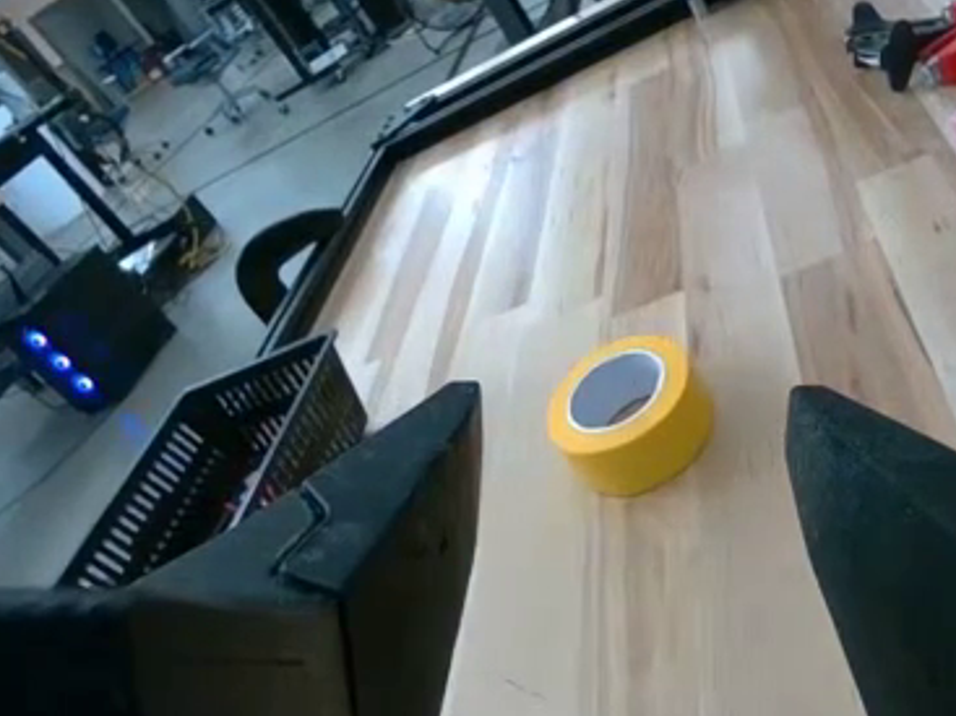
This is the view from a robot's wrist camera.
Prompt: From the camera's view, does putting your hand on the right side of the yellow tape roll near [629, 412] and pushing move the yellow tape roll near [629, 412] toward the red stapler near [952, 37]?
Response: no

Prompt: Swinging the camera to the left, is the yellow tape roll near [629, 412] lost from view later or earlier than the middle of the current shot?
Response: earlier

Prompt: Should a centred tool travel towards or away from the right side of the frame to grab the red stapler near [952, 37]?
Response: towards

